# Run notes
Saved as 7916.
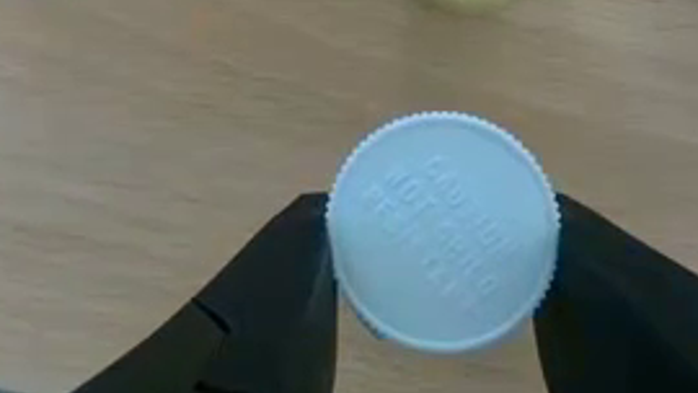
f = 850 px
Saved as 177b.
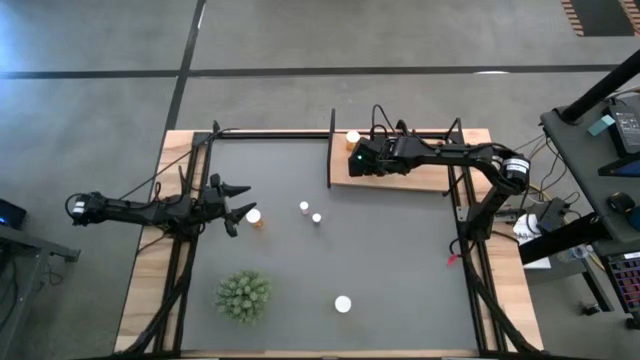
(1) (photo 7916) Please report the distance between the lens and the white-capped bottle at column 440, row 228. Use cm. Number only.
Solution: 9.4
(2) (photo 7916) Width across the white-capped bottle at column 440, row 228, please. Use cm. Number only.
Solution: 2.6
